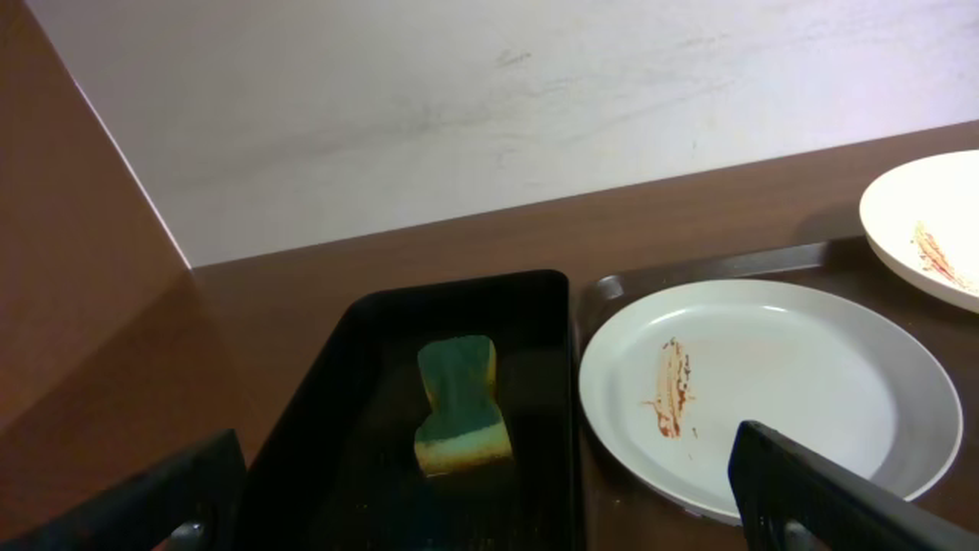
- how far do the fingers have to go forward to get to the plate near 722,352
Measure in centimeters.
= 20.6
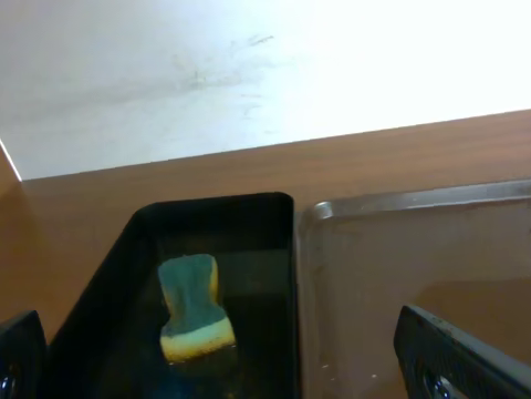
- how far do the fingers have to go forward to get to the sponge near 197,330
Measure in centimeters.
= 14.4
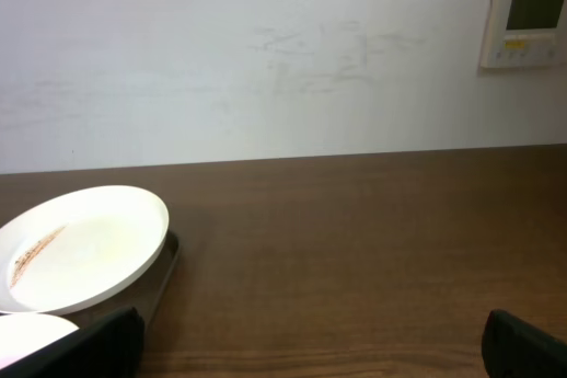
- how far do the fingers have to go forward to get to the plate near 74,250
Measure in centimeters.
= 26.3
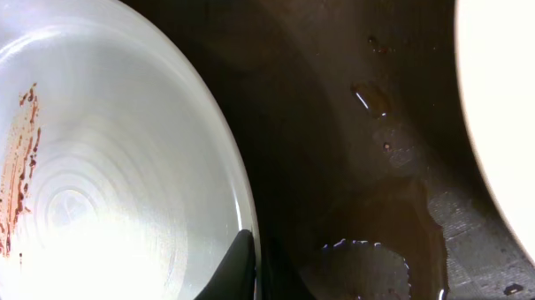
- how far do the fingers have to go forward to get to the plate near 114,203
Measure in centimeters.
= 2.8
